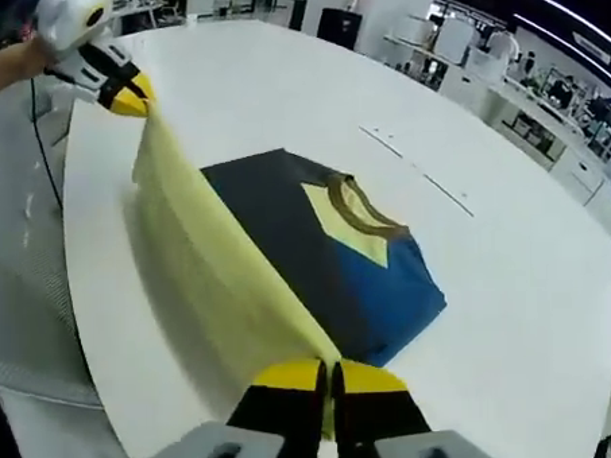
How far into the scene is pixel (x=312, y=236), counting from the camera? ~33 cm
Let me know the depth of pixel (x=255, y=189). ~37 cm
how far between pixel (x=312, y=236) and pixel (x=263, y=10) ~626 cm
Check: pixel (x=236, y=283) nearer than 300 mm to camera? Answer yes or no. Yes
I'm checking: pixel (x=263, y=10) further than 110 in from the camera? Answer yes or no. Yes
